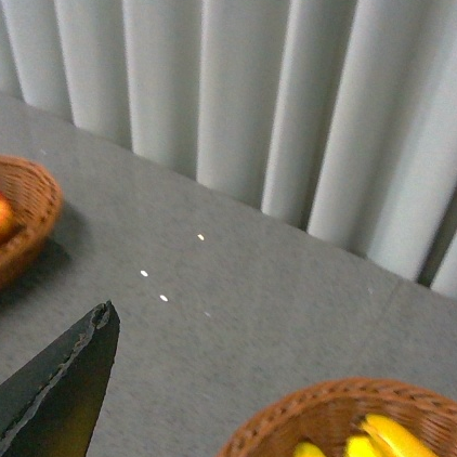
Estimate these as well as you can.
How far is the long yellow banana at x=402, y=449 displaced sideways from the gripper fingers? In m, please. Tell me briefly.
=> 0.104 meters right, more or less.
find the forward offset of the long yellow banana at x=402, y=449 from the fingertips along the approach axis
In m, please. Answer in a sentence.
=> It's 0.105 meters.
In the eye-in-hand camera, how far vertically is the long yellow banana at x=402, y=449 from the gripper's approach line? In m, please. Tell me briefly.
=> 0.230 meters down in the wrist view.
